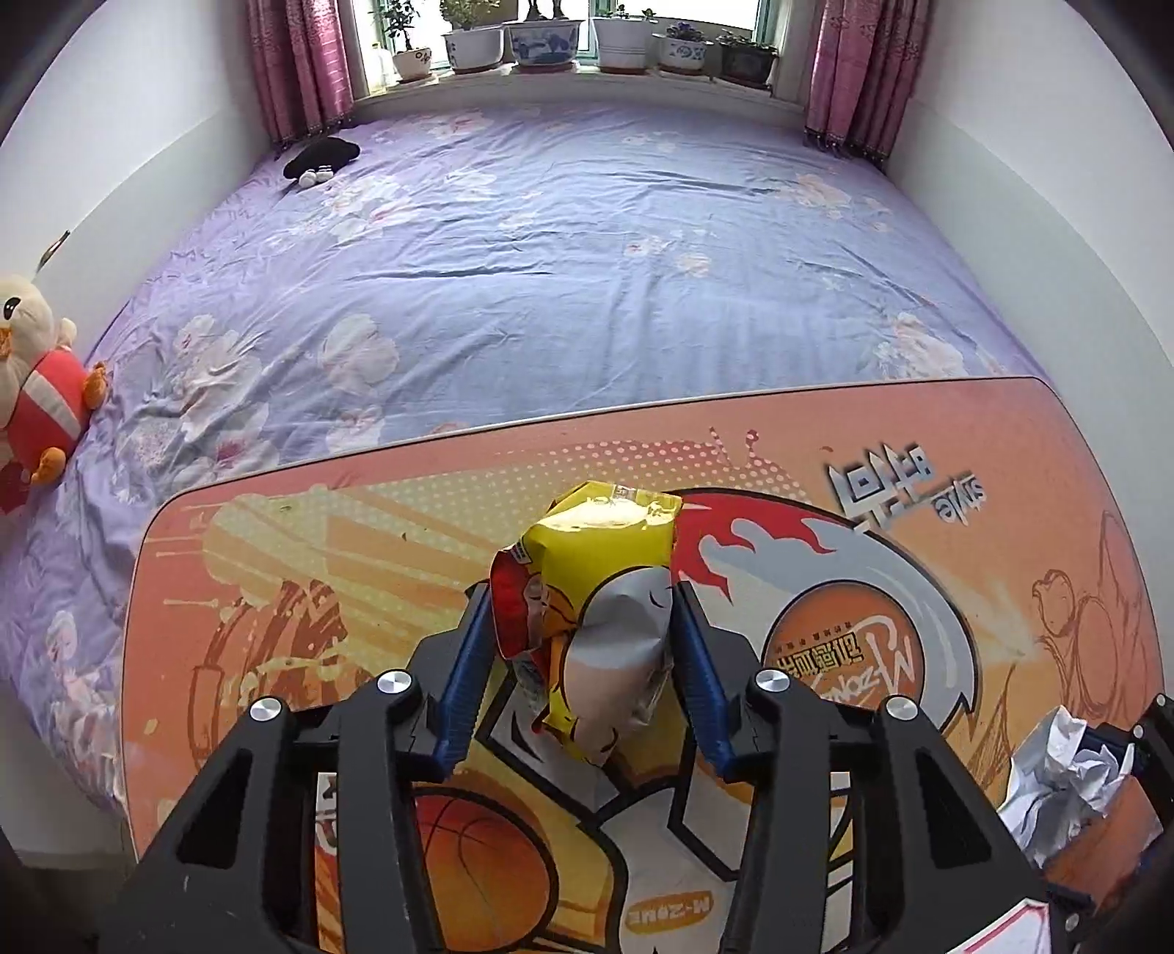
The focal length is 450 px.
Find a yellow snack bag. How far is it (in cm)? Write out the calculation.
Position in the image: (580, 591)
Opposite edges: (494, 615), (667, 627)
Apparent size = √((667 − 494)² + (627 − 615)²) = 173 px
Real size ≈ 4.1 cm
Distance = focal length × real size / apparent size = 450 × 4.1 / 173 = 10.7 cm
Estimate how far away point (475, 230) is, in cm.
67.8
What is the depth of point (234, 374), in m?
0.507
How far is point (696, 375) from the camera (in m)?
0.512
